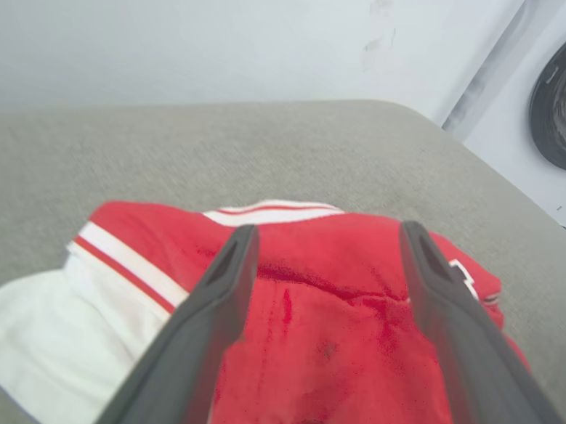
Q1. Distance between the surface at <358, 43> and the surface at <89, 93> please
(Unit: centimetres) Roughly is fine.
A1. 43 centimetres

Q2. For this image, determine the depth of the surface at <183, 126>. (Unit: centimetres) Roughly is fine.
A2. 33 centimetres

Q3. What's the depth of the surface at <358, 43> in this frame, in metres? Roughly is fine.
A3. 0.63 metres

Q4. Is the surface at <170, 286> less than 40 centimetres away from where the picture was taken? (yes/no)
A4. Yes

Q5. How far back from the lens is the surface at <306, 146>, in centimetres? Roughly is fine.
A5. 36 centimetres

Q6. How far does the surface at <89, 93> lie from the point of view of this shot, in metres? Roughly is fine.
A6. 0.49 metres

